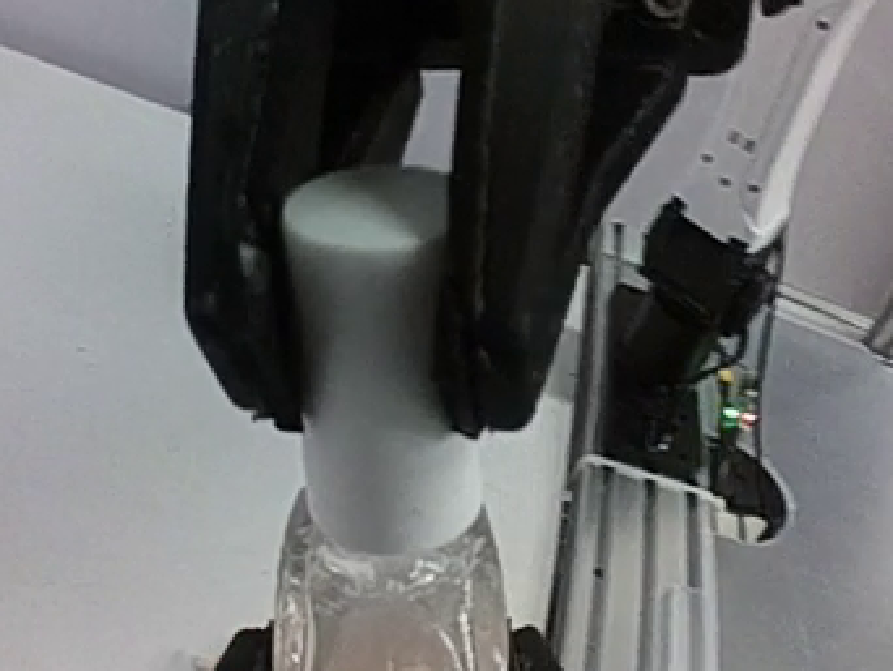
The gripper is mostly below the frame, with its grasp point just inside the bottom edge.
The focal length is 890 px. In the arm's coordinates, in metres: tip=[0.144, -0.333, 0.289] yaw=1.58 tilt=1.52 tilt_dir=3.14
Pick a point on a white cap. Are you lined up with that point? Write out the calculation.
White cap: pixel (392, 473)
Where the gripper would land if lowered straight down: (398, 658)
Offset right in the image ≈ -0.010 m
Offset up in the image ≈ -0.003 m
Image right, in the arm's axes = (cos(yaw), sin(yaw)) = (cos(1.58), sin(1.58)) = (-0.009, 1.000)
Image up, in the arm's axes = (-sin(yaw), cos(yaw)) = (-1.000, -0.009)
Move = offset right × image right + offset up × image up = -0.010 × (-0.009, 1.000) + (-0.003) × (-1.000, -0.009) = (0.003, -0.010) m
Goal = tip + move = (0.144, -0.333) + (0.003, -0.010) = (0.147, -0.343) m
Length of the move = √(0.003² + (-0.010)²) = 0.010 m
Lined up (within 0.02 m)? 0.010 < 0.02, so yes
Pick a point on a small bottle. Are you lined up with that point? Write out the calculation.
Small bottle: pixel (392, 635)
Where the gripper would land if lowered straight down: (398, 658)
Offset right in the image ≈ -0.005 m
Offset up in the image ≈ -0.010 m (measured in the arm's xy plane; from this camera angle, the point appears above the landing spot)
Image right, in the arm's axes = (cos(yaw), sin(yaw)) = (cos(1.58), sin(1.58)) = (-0.009, 1.000)
Image up, in the arm's axes = (-sin(yaw), cos(yaw)) = (-1.000, -0.009)
Move = offset right × image right + offset up × image up = -0.005 × (-0.009, 1.000) + (-0.010) × (-1.000, -0.009) = (0.010, -0.005) m
Goal = tip + move = (0.144, -0.333) + (0.010, -0.005) = (0.154, -0.338) m
Length of the move = √(0.010² + (-0.005)²) = 0.011 m
Lined up (within 0.02 m)? 0.011 < 0.02, so yes
